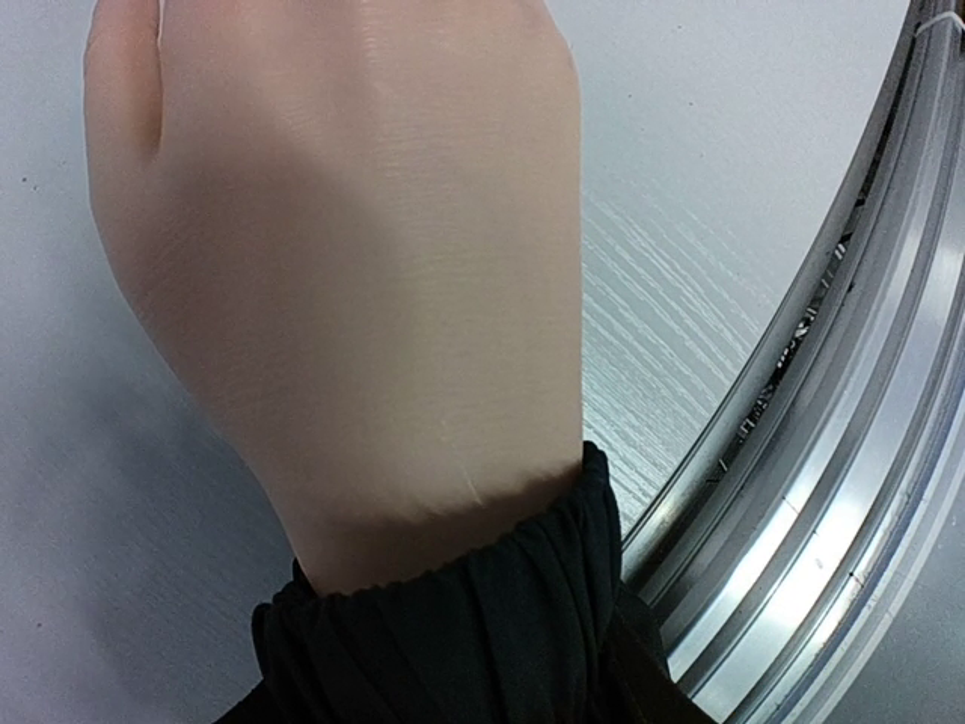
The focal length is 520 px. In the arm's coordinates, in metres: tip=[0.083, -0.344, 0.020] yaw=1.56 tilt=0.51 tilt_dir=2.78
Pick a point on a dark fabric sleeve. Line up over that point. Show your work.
Dark fabric sleeve: pixel (453, 634)
Spot straight below the gripper: (450, 580)
Gap right in the image: about -0.008 m
Gap up in the image: about 0.019 m (measured parallel to the ground, though from here the point appears below the landing spot)
Image right, in the arm's axes = (cos(yaw), sin(yaw)) = (cos(1.56), sin(1.56)) = (0.011, 1.000)
Image up, in the arm's axes = (-sin(yaw), cos(yaw)) = (-1.000, 0.011)
Move = gap right * image right + gap up * image up = -0.008 * (0.011, 1.000) + 0.019 * (-1.000, 0.011) = (-0.019, -0.008) m
New position = tip + move = (0.083, -0.344) + (-0.019, -0.008) = (0.064, -0.352) m
Length of the move = sqrt((-0.019)^2 + (-0.008)^2) = 0.021 m
Lined up to begin with (within 0.02 m)? 0.021 >= 0.02, so no
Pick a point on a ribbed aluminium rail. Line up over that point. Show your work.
Ribbed aluminium rail: pixel (814, 498)
Spot straight below the gripper: (450, 580)
Gap right in the image: about 0.101 m
Gap up in the image: about 0.012 m
Image right, in the arm's axes = (cos(yaw), sin(yaw)) = (cos(1.56), sin(1.56)) = (0.011, 1.000)
Image up, in the arm's axes = (-sin(yaw), cos(yaw)) = (-1.000, 0.011)
Move = gap right * image right + gap up * image up = 0.101 * (0.011, 1.000) + 0.012 * (-1.000, 0.011) = (-0.011, 0.101) m
New position = tip + move = (0.083, -0.344) + (-0.011, 0.101) = (0.072, -0.243) m
Length of the move = sqrt((-0.011)^2 + 0.101^2) = 0.102 m
Lined up to begin with (within 0.02 m)? 0.102 >= 0.02, so no
